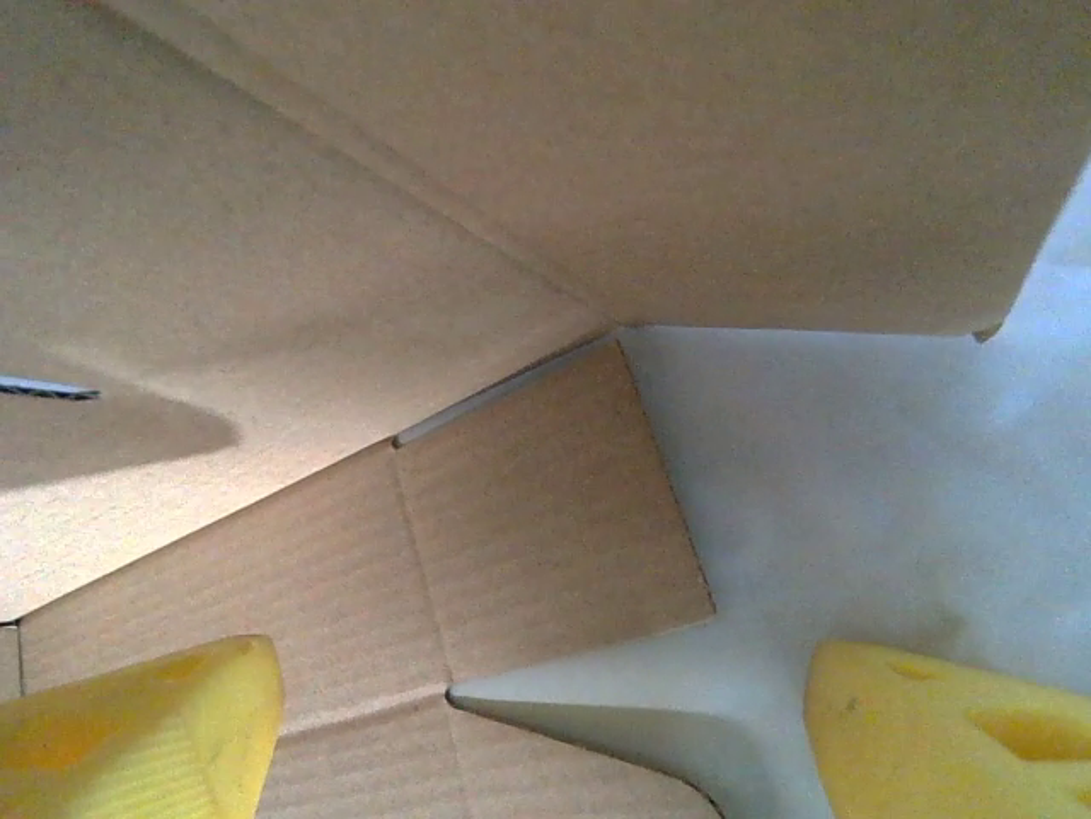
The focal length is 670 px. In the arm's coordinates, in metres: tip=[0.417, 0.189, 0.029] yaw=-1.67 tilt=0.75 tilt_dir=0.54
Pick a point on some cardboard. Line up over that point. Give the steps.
Cardboard: pixel (440, 558)
Where the gripper would land: (600, 648)
Gap right in the picture ≈ -0.031 m
Gap up in the picture ≈ 0.013 m
Picture right, in the arm's axes = (cos(yaw), sin(yaw)) = (cos(-1.67), sin(-1.67)) = (-0.099, -0.995)
Picture up, in the arm's axes = (-sin(yaw), cos(yaw)) = (0.995, -0.099)
Move = gap right × picture right + gap up × picture up = -0.031 × (-0.099, -0.995) + 0.013 × (0.995, -0.099) = (0.016, 0.030) m
New position = tip + move = (0.417, 0.189) + (0.016, 0.030) = (0.433, 0.219) m
Length of the move = √(0.016² + 0.030²) = 0.034 m
Already lined up (within 0.02 m)? 0.034 ≥ 0.02, so no
